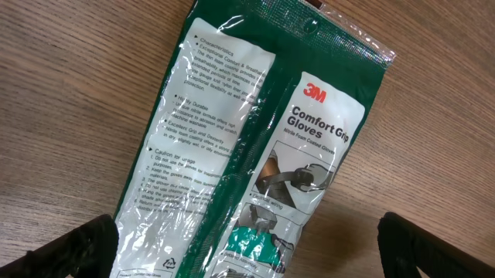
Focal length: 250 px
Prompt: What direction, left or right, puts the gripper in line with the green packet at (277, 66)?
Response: right

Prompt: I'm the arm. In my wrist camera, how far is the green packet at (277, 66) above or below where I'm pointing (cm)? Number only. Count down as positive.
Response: -4.5

